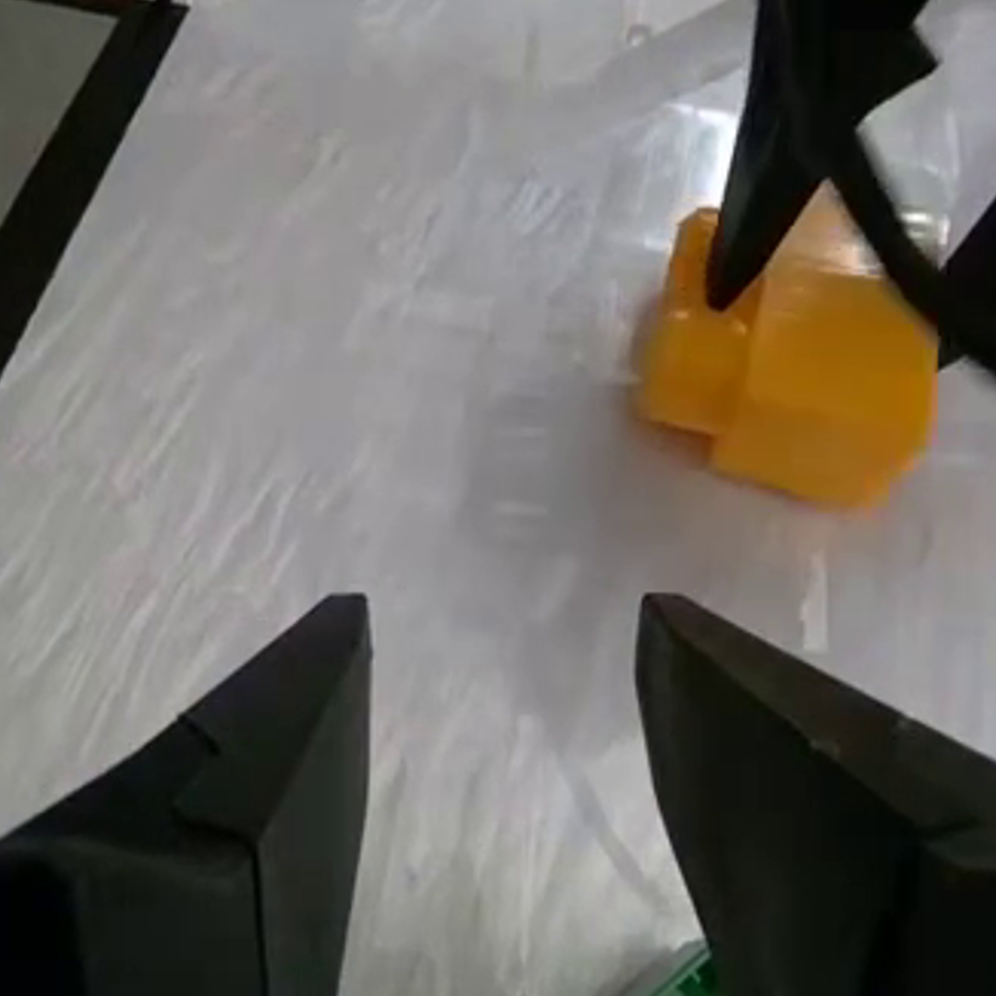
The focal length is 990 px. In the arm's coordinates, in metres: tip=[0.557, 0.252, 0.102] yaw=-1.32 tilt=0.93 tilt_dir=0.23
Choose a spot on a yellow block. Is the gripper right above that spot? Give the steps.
Yellow block: pixel (789, 374)
Spot straight below the gripper: (450, 835)
Error right in the picture ≈ 0.069 m
Error up in the picture ≈ 0.085 m
Picture right, in the arm's axes = (cos(yaw), sin(yaw)) = (cos(-1.32), sin(-1.32)) = (0.248, -0.969)
Picture up, in the arm's axes = (-sin(yaw), cos(yaw)) = (0.969, 0.248)
Move = error right · picture right + error up · picture up = 0.069 · (0.248, -0.969) + 0.085 · (0.969, 0.248) = (0.099, -0.046) m
Target = tip + move = (0.557, 0.252) + (0.099, -0.046) = (0.656, 0.206) m
Distance to move = √(0.099² + (-0.046)²) = 0.109 m
Lined up (within 0.02 m)? 0.109 ≥ 0.02, so no
